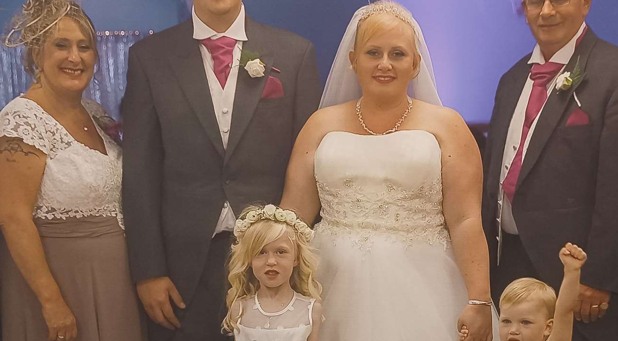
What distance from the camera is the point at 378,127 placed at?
8.42ft

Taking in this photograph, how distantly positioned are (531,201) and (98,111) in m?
1.73

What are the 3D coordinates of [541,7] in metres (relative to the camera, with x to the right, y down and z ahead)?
(0.89, -0.63, 2.66)

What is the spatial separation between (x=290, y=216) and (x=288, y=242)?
3.4 inches

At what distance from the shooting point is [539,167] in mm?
2607

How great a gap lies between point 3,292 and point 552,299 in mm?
2015

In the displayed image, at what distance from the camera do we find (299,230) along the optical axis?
2363mm

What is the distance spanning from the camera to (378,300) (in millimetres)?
2466

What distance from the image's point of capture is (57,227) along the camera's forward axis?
8.66ft

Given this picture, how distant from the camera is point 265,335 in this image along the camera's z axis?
2331 mm

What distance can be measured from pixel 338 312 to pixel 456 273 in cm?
45

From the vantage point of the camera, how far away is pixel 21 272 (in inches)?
105

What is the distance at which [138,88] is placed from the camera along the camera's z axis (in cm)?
268

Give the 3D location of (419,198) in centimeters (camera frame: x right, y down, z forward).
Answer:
(39, 10, 249)

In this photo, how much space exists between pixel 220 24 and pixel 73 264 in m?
1.06

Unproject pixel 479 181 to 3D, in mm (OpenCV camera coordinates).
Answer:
(620, 40, 2542)

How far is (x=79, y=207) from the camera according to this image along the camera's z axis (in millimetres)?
2638

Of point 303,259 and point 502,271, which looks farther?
point 502,271

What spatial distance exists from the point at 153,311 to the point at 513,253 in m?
1.42
